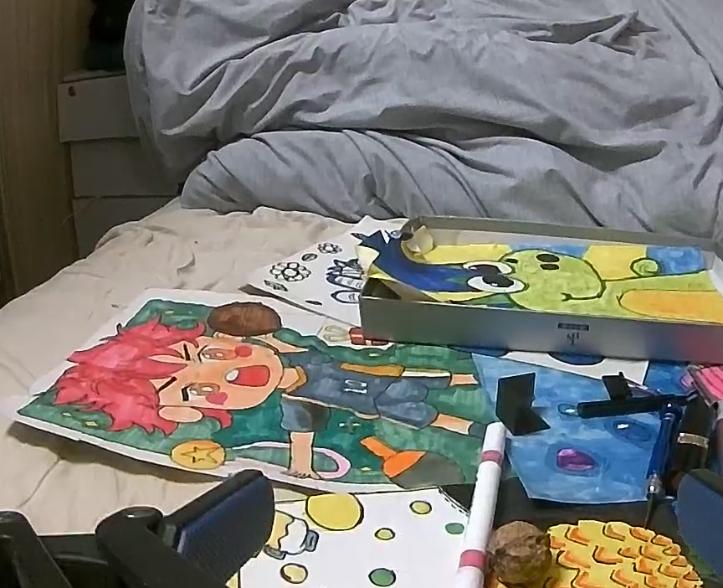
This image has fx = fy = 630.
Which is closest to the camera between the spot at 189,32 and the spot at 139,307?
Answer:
It looks like the spot at 139,307 is nearer.
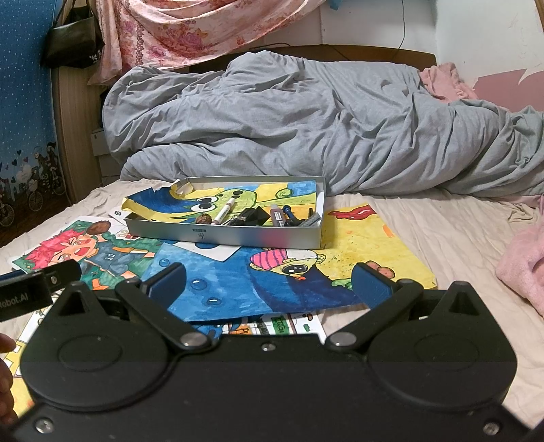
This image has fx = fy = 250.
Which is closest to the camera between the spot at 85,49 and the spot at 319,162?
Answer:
It looks like the spot at 319,162 is nearer.
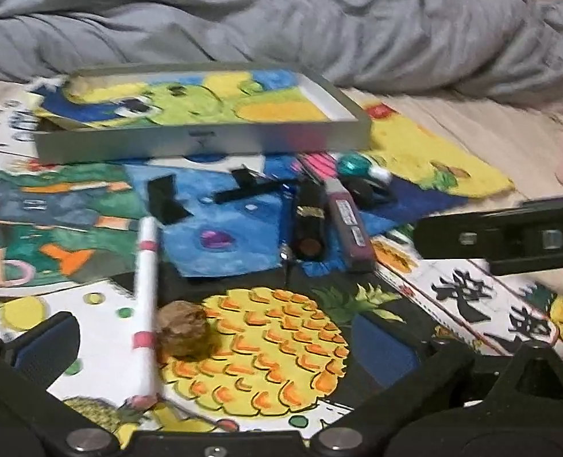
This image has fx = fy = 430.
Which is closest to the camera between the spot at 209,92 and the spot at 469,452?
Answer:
It looks like the spot at 469,452 is nearer.
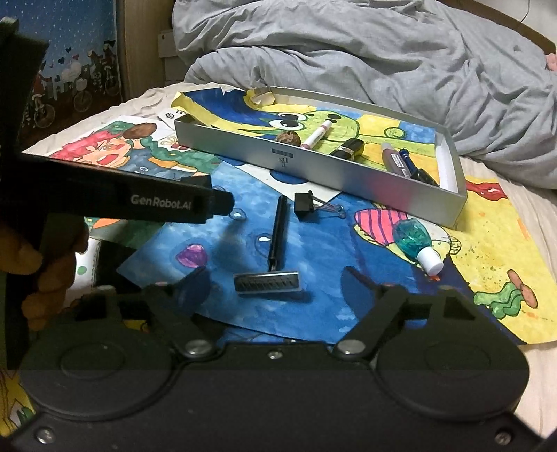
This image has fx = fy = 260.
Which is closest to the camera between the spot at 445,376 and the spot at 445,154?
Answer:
It looks like the spot at 445,376 is nearer.
